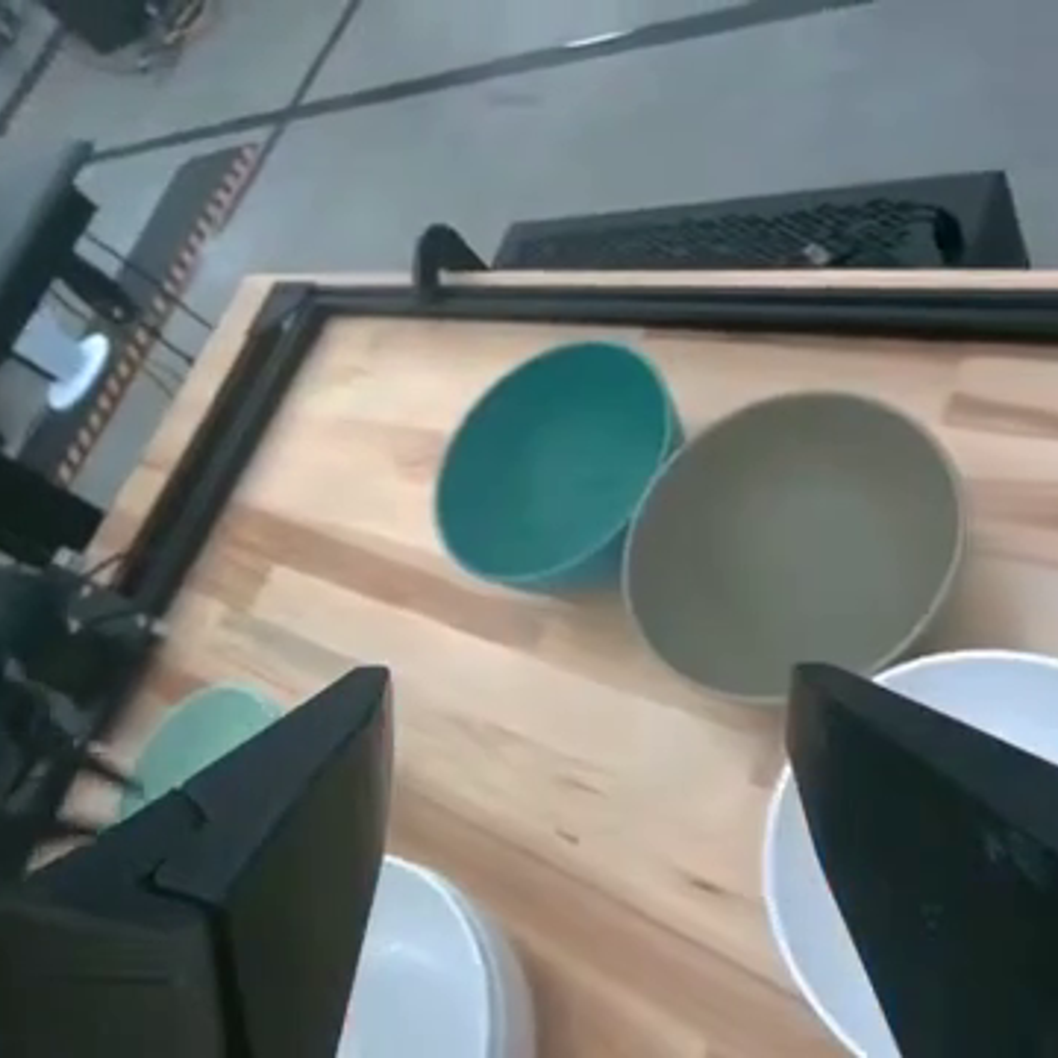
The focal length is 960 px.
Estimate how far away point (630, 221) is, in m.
1.094
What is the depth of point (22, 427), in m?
3.346
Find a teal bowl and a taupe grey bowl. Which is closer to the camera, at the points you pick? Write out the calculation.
Teal bowl: pixel (565, 442), depth ≈ 57.6 cm
Taupe grey bowl: pixel (800, 533), depth ≈ 45.6 cm
Comparison: 45.6 < 57.6
Answer: taupe grey bowl
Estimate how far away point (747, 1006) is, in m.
0.404
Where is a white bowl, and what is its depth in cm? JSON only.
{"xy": [1041, 703], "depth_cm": 34.0}
